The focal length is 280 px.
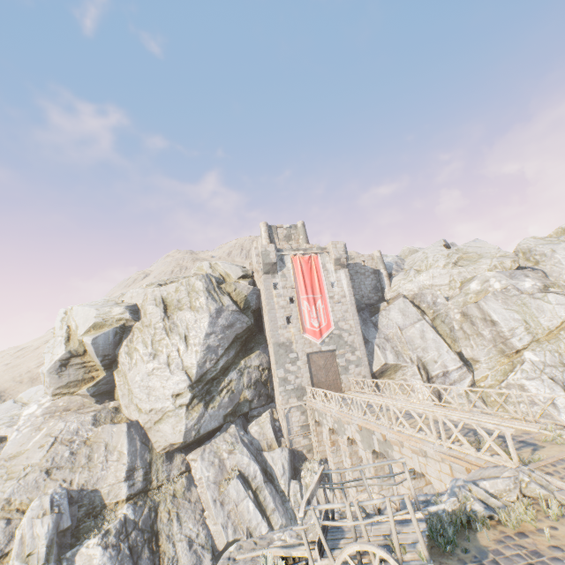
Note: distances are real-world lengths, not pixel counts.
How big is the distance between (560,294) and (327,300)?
18.7 m

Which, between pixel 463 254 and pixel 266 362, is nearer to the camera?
pixel 266 362

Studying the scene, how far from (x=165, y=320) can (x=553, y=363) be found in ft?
103

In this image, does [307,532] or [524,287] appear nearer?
[307,532]

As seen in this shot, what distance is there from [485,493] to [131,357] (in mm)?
25099

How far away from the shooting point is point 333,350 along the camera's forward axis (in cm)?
2689

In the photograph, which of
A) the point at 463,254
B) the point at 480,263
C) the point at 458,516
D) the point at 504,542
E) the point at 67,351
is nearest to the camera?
the point at 504,542

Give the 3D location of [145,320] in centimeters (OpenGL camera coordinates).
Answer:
(-1279, -349, -2631)

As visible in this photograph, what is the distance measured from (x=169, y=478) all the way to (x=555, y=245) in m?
37.2

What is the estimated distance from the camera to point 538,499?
684 centimetres

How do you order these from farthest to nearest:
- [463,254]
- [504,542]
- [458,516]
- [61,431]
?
[463,254] → [61,431] → [458,516] → [504,542]

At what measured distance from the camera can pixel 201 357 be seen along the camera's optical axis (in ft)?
75.9

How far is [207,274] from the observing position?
28109 mm

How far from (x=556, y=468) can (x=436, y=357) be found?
19.8m

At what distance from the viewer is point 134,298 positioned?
2822 cm

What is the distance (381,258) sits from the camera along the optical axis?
3400 centimetres

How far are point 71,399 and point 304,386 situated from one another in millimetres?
20110

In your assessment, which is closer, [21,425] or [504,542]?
[504,542]

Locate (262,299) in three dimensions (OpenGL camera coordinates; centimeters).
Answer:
(-197, -171, -2800)

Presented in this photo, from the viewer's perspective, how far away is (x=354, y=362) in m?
26.9

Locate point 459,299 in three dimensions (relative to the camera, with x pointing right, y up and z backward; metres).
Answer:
(18.05, -1.76, -28.81)

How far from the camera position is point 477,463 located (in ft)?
29.1

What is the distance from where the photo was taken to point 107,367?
81.7 ft
